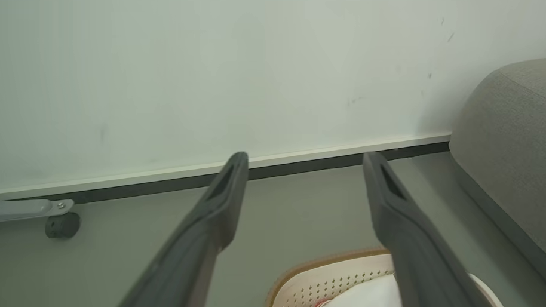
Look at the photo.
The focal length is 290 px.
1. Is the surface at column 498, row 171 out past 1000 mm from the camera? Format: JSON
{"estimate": false}
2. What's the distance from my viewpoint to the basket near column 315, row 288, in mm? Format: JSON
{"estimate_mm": 446}
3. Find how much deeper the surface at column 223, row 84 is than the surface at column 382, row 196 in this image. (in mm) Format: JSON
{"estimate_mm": 529}
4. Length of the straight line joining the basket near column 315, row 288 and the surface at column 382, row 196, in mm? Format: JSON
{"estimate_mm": 410}
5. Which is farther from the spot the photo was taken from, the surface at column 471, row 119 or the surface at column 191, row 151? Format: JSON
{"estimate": "surface at column 191, row 151"}
